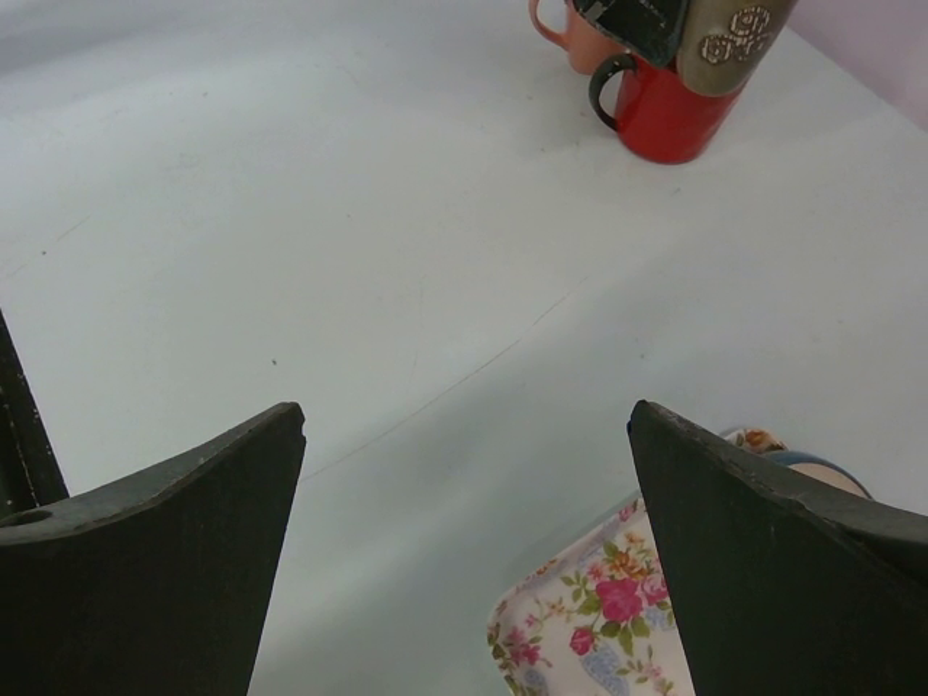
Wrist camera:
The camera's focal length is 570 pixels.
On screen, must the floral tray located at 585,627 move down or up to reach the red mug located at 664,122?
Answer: Up.
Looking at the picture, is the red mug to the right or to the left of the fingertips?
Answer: Right.
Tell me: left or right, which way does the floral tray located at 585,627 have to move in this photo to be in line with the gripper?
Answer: Left.
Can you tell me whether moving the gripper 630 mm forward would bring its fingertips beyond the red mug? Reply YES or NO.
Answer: YES.
